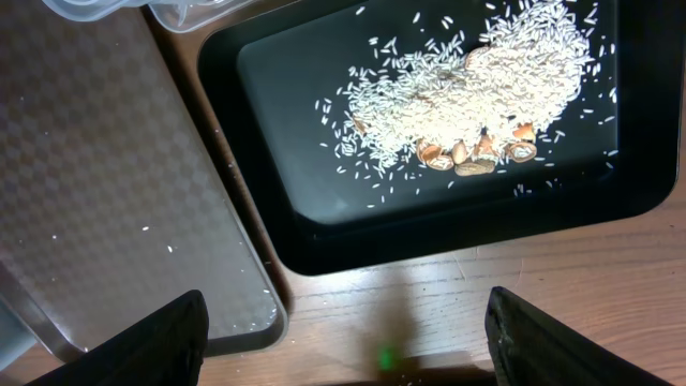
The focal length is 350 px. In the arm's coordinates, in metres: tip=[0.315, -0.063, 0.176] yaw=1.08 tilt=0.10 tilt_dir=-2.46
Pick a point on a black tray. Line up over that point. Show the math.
Black tray: pixel (268, 70)
Where the gripper would land: (364, 145)
Error right in the picture ≈ -0.072 m
Error up in the picture ≈ 0.054 m
Picture right, in the arm's axes = (cos(yaw), sin(yaw)) = (cos(1.08), sin(1.08)) = (0.471, 0.882)
Picture up, in the arm's axes = (-sin(yaw), cos(yaw)) = (-0.882, 0.471)
Move = error right · picture right + error up · picture up = -0.072 · (0.471, 0.882) + 0.054 · (-0.882, 0.471) = (-0.082, -0.038) m
Goal = tip + move = (0.315, -0.063) + (-0.082, -0.038) = (0.233, -0.101) m
Length of the move = √((-0.082)² + (-0.038)²) = 0.090 m
Lined up to begin with (within 0.02 m)? 0.090 ≥ 0.02, so no
